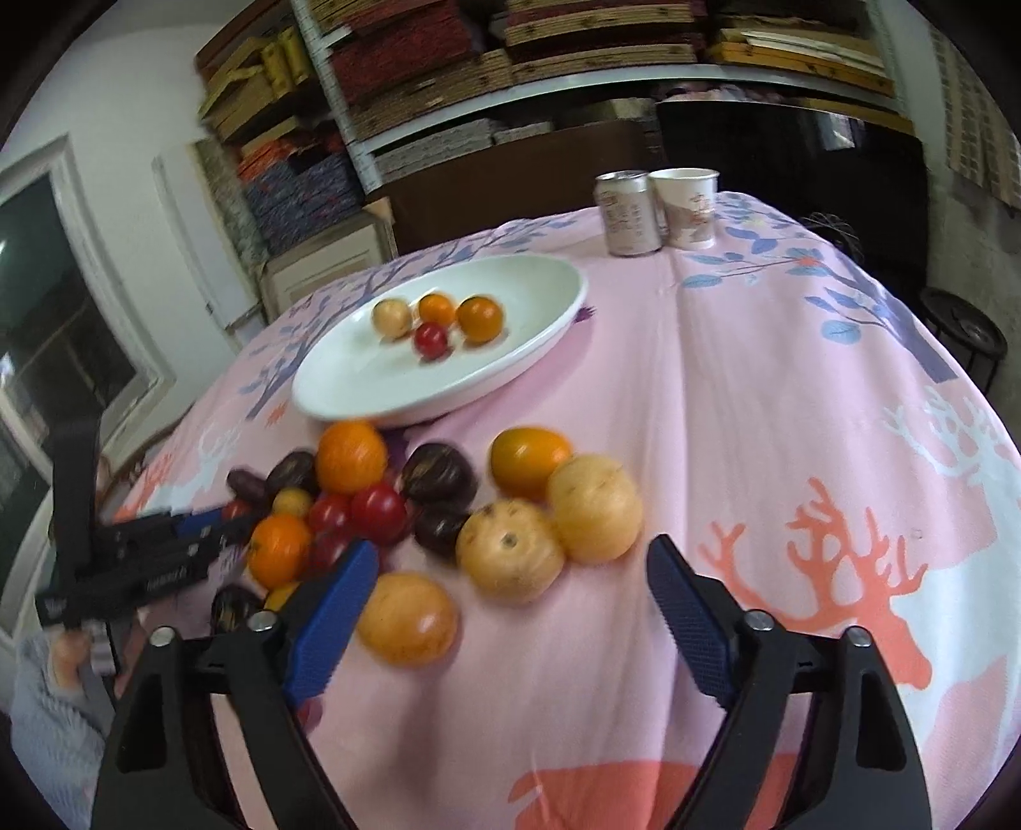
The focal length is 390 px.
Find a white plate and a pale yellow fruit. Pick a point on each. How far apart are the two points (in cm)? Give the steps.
White plate: at (352, 376), depth: about 33.0 cm
Pale yellow fruit: at (593, 500), depth: about 13.9 cm
Offset in the image plane: about 18.9 cm
Depth offset = 33.0 - 13.9 = 19.1 cm
Straight-line distance = sqrt(offset in the image plane^2 + depth offset^2) = sqrt(18.9^2 + 19.1^2) = 26.9 cm
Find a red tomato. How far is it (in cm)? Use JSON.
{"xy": [377, 508], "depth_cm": 18.1}
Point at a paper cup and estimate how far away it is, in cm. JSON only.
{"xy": [686, 191], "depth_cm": 30.5}
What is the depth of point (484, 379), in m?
0.22
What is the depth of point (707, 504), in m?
0.15
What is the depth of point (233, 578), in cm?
20.2
